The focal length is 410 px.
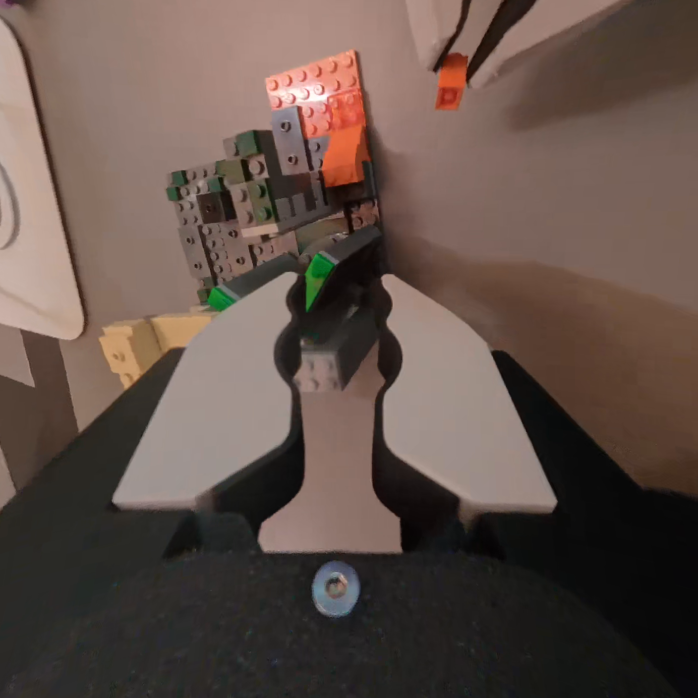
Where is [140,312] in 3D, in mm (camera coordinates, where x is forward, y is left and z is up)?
(296, 154, 28)

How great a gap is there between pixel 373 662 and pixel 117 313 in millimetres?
321

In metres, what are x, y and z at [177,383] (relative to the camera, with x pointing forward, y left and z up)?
(0.084, 0.035, -0.007)

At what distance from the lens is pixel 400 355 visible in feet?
0.305

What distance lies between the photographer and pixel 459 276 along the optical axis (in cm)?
20.4

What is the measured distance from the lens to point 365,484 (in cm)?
29.0

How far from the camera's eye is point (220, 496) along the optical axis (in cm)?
6.6

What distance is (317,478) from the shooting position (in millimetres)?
304

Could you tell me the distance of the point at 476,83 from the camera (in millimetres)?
118

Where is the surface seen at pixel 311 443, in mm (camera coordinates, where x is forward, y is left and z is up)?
(292, 27, -64)

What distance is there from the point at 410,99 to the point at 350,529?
0.929 ft

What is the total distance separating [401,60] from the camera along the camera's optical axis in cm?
16.9

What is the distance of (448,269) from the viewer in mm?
204

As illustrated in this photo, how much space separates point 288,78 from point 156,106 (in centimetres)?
8.9

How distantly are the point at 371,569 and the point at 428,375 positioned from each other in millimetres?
43

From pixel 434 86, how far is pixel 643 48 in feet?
0.252

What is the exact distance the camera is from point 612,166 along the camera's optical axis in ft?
0.530

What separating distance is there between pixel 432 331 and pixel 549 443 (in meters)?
0.036
